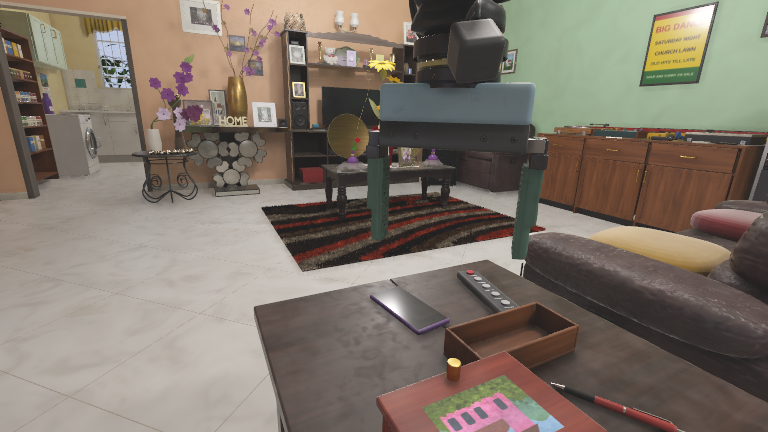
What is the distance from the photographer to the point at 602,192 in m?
3.446

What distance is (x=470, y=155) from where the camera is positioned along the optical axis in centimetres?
493.1

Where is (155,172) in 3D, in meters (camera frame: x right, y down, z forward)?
(-2.727, -0.519, 4.216)

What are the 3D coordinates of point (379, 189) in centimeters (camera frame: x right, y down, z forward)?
(-0.4, -2.3, 30.6)

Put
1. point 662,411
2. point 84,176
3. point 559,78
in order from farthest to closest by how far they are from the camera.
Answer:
point 84,176, point 559,78, point 662,411

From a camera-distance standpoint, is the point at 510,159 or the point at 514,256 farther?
the point at 510,159

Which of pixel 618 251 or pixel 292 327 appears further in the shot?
pixel 618 251

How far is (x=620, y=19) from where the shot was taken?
12.263 ft

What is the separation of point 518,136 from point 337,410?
36.8 centimetres

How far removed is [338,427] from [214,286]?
5.970 ft

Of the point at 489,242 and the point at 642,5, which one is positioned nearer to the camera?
the point at 489,242

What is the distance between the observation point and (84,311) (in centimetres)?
169.8

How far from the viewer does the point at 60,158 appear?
4.940 m

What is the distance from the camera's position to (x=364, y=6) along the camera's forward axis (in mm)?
4817

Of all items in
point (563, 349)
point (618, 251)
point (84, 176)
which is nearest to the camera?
point (563, 349)

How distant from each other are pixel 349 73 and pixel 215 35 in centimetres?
170.4

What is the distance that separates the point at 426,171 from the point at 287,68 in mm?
2157

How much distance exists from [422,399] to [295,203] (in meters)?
3.679

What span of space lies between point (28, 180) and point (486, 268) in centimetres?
494.5

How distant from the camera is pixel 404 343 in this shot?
549 mm

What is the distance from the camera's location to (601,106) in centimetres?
400.4

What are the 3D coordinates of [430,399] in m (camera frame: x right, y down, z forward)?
(0.043, 0.171, 0.329)

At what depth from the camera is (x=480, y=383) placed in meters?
0.351
